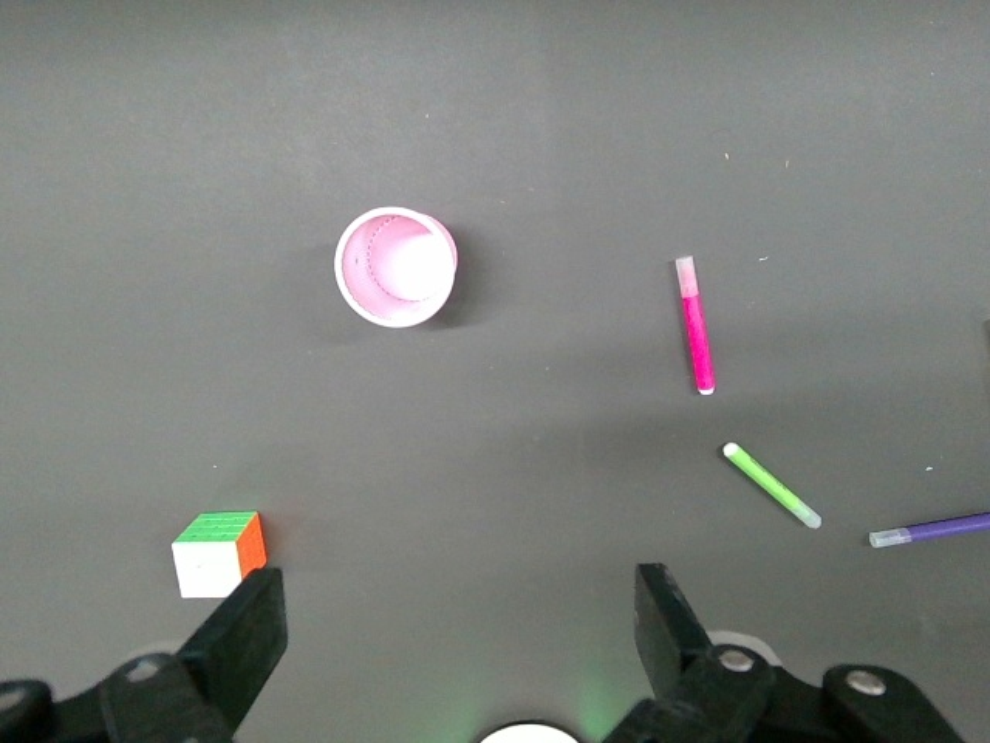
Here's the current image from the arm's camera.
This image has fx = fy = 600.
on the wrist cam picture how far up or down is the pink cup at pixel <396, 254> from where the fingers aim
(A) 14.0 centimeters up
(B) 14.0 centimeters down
(A)

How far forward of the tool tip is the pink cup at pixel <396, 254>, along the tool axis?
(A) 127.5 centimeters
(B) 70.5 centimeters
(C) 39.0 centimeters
(C)

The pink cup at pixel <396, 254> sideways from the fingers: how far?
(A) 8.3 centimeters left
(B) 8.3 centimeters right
(A)

